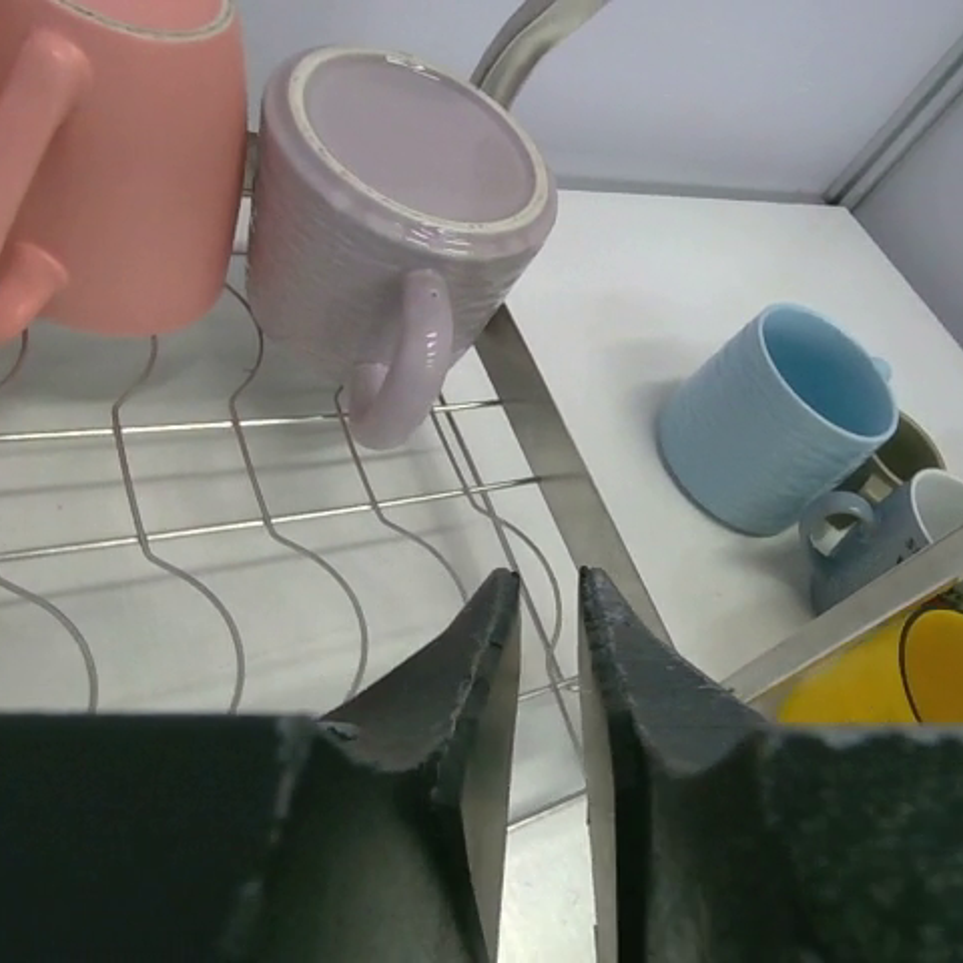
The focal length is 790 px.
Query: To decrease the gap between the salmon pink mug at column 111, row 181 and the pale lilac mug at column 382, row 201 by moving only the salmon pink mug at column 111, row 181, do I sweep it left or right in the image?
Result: right
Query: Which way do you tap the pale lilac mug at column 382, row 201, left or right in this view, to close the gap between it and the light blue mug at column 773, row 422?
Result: right
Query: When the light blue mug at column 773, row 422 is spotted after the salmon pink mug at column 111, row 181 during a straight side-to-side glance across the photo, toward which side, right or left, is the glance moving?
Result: right
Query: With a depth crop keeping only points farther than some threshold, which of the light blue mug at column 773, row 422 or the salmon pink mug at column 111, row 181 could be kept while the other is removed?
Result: the light blue mug
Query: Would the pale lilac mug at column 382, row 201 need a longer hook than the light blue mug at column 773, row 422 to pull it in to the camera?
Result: no
